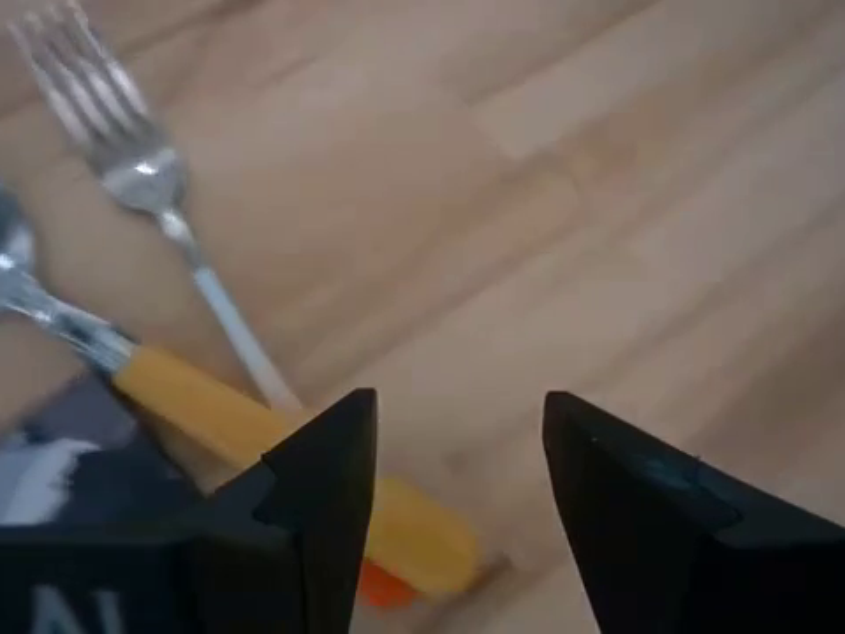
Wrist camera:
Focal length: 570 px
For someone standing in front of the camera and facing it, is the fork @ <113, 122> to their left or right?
Right
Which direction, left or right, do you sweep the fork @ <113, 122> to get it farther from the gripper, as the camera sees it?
Left
